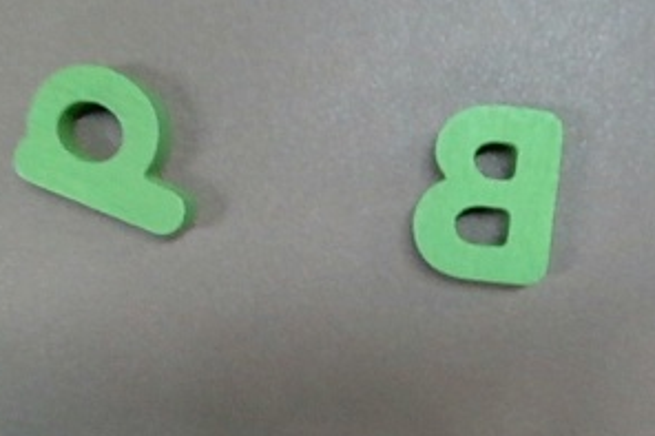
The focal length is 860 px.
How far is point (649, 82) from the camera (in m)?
0.155
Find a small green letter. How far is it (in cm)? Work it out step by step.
Location: (525, 131)
Opposite edges: (476, 279), (497, 108)
Size in pixels = √((497 - 476)² + (279 - 108)²) = 172 px
True size ≈ 3.0 cm
Distance = focal length × true size / size in pixels = 860 × 3.0 / 172 = 15.0 cm
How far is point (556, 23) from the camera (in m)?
0.154
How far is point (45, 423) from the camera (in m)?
0.164
